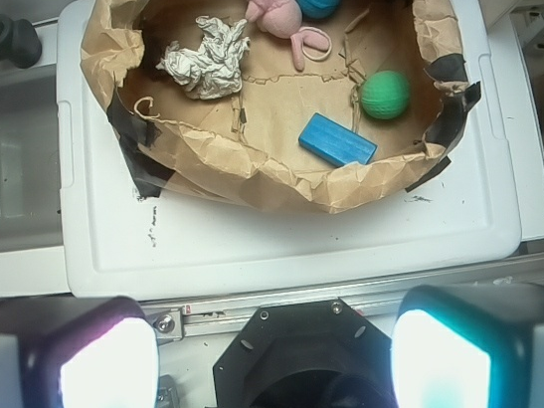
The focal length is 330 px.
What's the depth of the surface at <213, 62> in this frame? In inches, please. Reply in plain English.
Seen from the camera, the surface at <213, 62> lies at a depth of 10.6 inches.

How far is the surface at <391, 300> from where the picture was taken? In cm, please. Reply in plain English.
The range from the camera to the surface at <391, 300> is 30.6 centimeters.

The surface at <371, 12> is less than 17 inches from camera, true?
yes

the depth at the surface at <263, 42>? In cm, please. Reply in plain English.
The distance from the camera to the surface at <263, 42> is 31.1 centimeters.

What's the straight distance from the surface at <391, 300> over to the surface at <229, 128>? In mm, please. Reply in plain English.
The distance of the surface at <391, 300> from the surface at <229, 128> is about 219 millimeters.

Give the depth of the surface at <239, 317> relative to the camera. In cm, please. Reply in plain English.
The surface at <239, 317> is at a depth of 30.5 centimeters.

